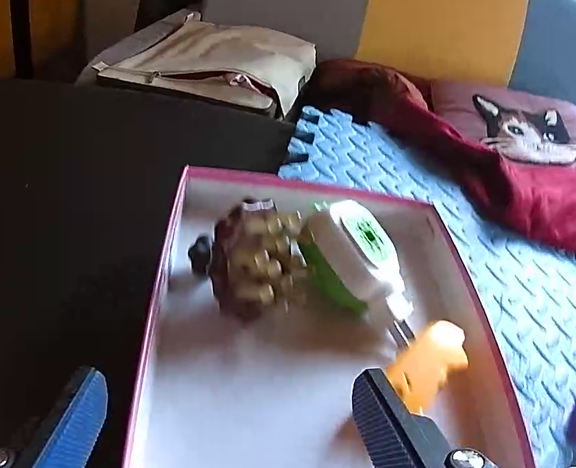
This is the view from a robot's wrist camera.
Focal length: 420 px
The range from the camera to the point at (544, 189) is 40.1 cm.
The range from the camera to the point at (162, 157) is 36.7 cm.
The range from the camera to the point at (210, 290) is 24.0 cm.
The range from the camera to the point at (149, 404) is 17.6 cm.
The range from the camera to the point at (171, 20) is 80.4 cm.
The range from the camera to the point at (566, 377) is 25.2 cm.
